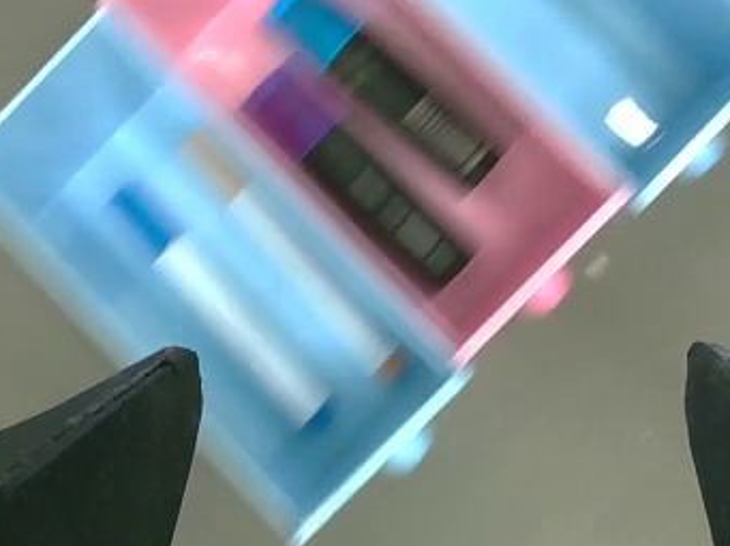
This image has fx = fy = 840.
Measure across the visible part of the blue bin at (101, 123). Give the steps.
Actual size ~ 16.8 cm
Opposite edges: (26, 88), (384, 462)
Apparent size = sqrt((384 - 26)**2 + (462 - 88)**2) = 518 px
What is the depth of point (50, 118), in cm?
29.0
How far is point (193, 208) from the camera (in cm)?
33.4
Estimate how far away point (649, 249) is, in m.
0.34
